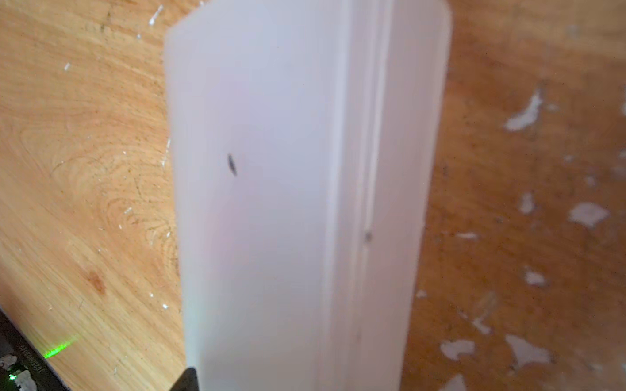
Operator: Which object lies further away from the lens, the surface at (152, 143) or the surface at (16, 47)?
Robot: surface at (16, 47)
Operator: Next, the distance between the surface at (10, 8) and the surface at (114, 376). [centimetres] Digits only.
Robot: 21.0
Operator: I need to know if the surface at (168, 57) is closer than 5 cm to the camera. (yes/no)
Robot: No.
Operator: So how far away from us is the surface at (22, 294) in this picture? [centimetres] Digits only.
Robot: 21.3
Operator: Please tell me the depth of the surface at (10, 8) as seen from the camera. [centimetres] Digits only.
Robot: 15.1
Operator: Please tell me the depth of the surface at (585, 201) as seen from the camera. [centimetres] Digits only.
Robot: 7.1
